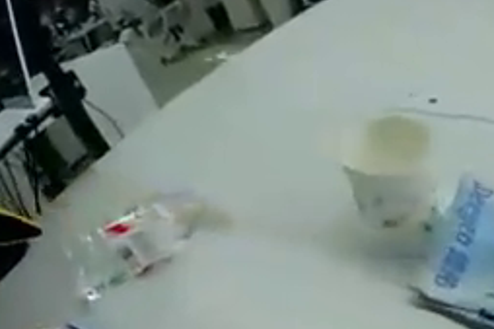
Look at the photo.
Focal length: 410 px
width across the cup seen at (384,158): 0.052 meters
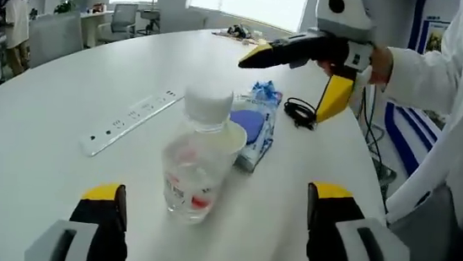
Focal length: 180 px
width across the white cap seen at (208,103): 0.030 meters
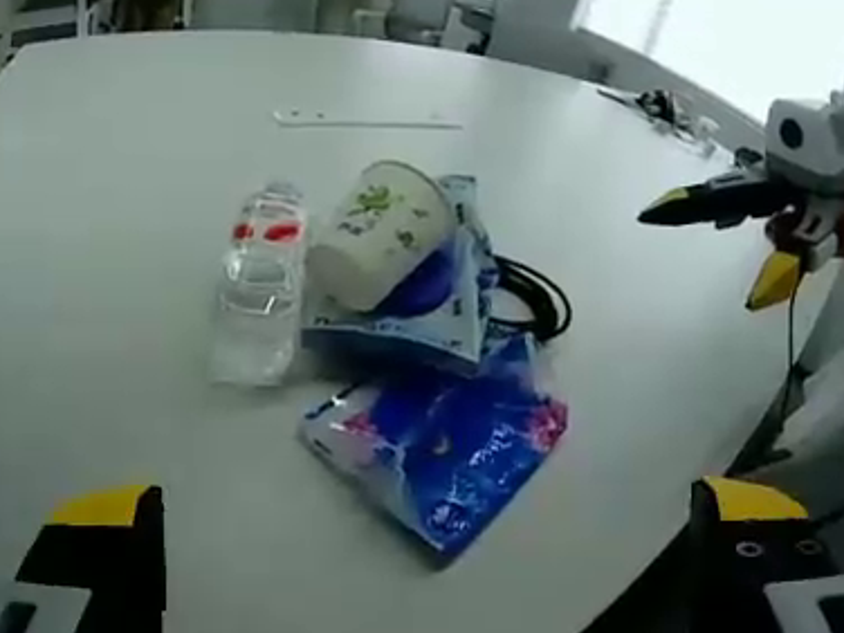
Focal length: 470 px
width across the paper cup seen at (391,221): 0.059 meters
